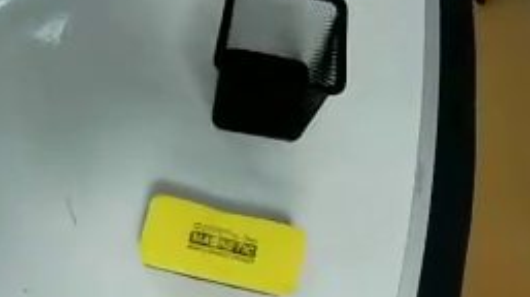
**Question:** What is the longest measurement of the yellow eraser at pixel (188, 238)?
a: 5.2 centimetres b: 22.9 centimetres c: 11.0 centimetres
**Answer:** c

**Question:** Width across the yellow eraser at pixel (188, 238), please.
a: 4.7 centimetres b: 2.7 centimetres
**Answer:** a

**Question:** What's the depth to the yellow eraser at pixel (188, 238)?
a: 88.0 centimetres b: 28.5 centimetres c: 50.1 centimetres d: 154.7 centimetres
**Answer:** b

